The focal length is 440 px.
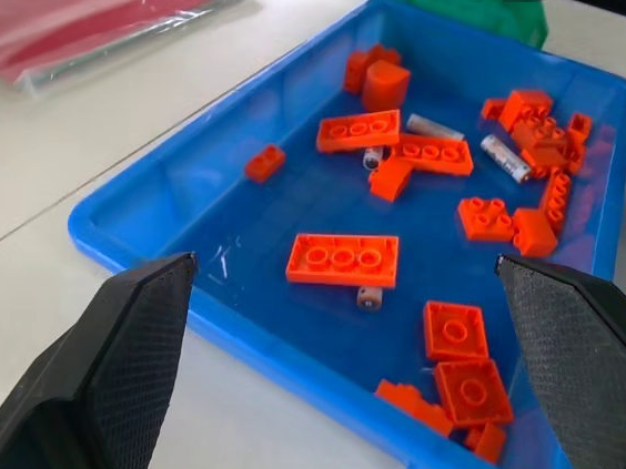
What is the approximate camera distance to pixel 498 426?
19.7cm

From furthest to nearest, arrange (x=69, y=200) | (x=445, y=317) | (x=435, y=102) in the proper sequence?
(x=435, y=102)
(x=69, y=200)
(x=445, y=317)

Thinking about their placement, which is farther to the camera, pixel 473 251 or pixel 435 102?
pixel 435 102

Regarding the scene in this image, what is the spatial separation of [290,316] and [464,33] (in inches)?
11.37

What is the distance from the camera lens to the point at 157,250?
0.249 m

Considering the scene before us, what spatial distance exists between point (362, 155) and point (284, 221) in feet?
0.284

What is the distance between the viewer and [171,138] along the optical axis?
23.5 cm

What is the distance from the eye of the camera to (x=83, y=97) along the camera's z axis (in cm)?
35.0

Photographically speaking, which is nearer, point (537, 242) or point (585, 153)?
point (537, 242)

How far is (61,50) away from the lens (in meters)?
0.360

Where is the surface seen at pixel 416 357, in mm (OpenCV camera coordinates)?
(53, 63, 225)

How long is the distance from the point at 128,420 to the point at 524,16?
1.655 feet

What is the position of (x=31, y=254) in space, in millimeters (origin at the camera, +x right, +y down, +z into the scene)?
(-160, 11, 246)

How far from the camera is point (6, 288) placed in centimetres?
23.1

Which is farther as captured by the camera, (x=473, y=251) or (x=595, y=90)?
(x=595, y=90)

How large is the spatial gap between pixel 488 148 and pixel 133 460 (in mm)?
324

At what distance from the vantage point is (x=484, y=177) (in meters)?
0.320

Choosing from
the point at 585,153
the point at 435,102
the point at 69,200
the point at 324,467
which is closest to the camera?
the point at 324,467

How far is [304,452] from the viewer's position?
195mm

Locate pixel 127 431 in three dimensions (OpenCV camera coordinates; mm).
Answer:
(-28, 30, 65)

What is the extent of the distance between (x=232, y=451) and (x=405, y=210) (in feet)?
0.586

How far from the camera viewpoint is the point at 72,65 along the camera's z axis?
1.197 ft

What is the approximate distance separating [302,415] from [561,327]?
0.151 metres
